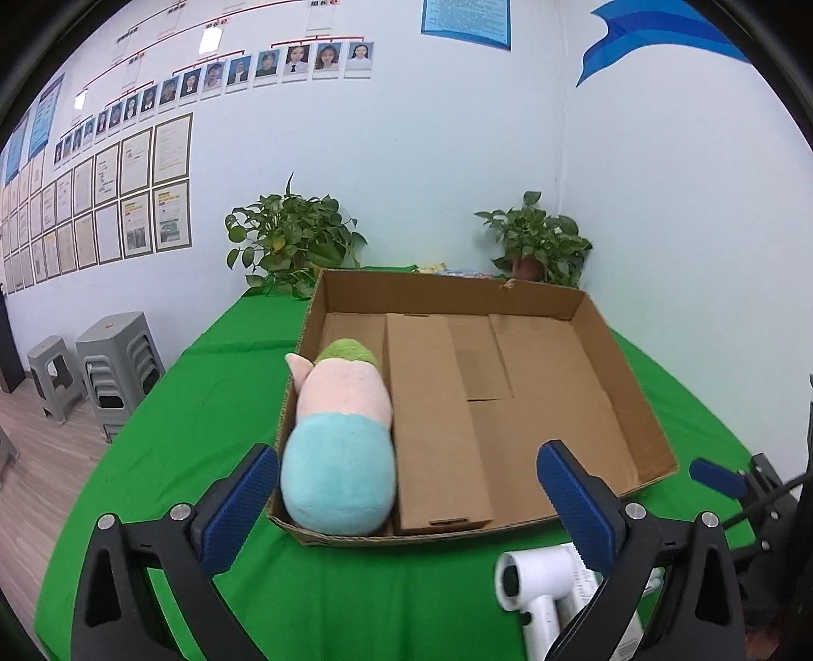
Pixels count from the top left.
What does the plush toy @ [341, 438] measure across?
A) 0.090 metres B) 0.198 metres C) 0.435 metres D) 0.957 metres
Answer: A) 0.090 metres
Give me the depth of the long cardboard box @ [431, 422].
A) 0.186 metres B) 0.324 metres C) 0.566 metres
Answer: B) 0.324 metres
Distance from the shallow cardboard tray @ [632, 407] to the long cardboard box @ [431, 422]?
A) 0.326 metres B) 0.525 metres
Answer: A) 0.326 metres
